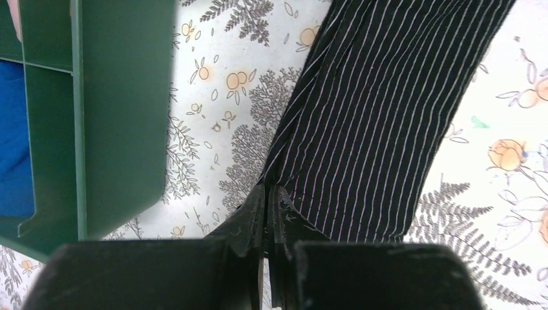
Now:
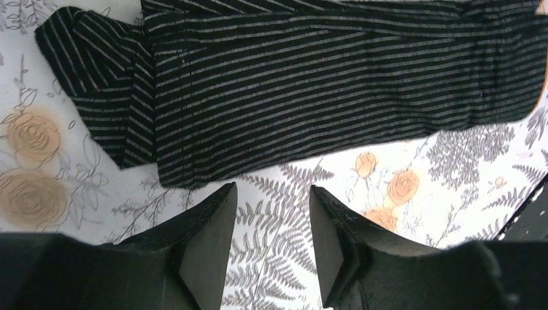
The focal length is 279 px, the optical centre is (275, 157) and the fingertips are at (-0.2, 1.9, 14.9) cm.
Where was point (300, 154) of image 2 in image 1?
[421, 177]
